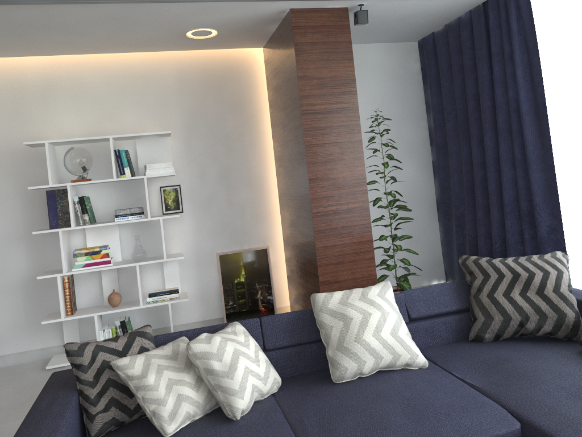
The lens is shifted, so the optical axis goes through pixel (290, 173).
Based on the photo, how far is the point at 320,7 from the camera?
374 cm

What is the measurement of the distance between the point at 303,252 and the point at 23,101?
107 inches

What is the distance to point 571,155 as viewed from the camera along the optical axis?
3504 mm

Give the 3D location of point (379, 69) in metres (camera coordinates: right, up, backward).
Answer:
(0.88, 1.04, -4.99)

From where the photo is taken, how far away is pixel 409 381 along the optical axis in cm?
231

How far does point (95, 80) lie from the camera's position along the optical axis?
4436 mm

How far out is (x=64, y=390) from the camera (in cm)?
215

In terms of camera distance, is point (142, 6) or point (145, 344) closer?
point (145, 344)

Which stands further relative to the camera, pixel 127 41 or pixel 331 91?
pixel 127 41

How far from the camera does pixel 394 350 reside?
8.01 feet

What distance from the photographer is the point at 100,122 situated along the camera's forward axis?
14.6ft

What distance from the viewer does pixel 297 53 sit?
3693 mm

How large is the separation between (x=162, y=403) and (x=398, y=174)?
136 inches

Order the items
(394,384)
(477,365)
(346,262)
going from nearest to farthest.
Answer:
(394,384), (477,365), (346,262)

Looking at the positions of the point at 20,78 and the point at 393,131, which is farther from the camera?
the point at 393,131

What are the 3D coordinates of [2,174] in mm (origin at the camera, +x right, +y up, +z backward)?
(-2429, -6, -4227)

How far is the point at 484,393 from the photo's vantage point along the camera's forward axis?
2175 mm

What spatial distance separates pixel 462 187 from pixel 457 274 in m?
0.87

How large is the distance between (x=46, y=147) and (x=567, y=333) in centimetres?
383

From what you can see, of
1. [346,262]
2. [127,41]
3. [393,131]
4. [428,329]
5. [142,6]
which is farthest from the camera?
[393,131]

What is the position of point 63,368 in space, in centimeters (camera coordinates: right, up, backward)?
(-181, -155, -399)

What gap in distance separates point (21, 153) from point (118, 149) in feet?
2.72

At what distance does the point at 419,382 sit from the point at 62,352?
328 cm
